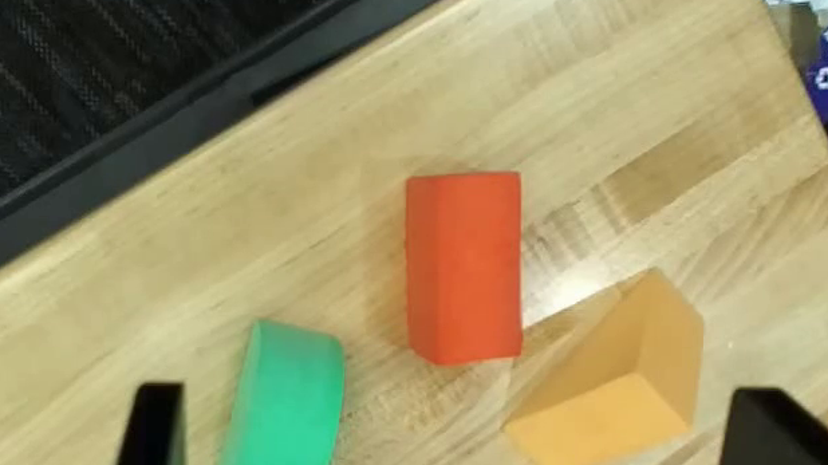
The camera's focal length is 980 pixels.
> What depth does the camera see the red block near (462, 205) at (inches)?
15.1in.
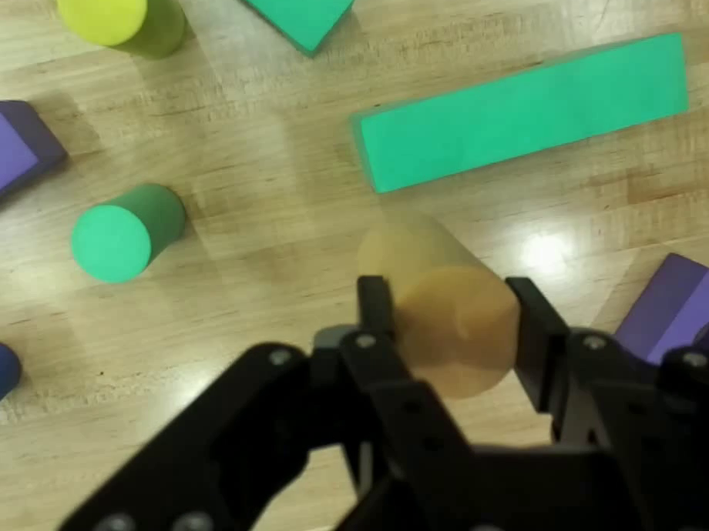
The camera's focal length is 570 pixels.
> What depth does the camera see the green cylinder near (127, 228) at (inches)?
10.6in.
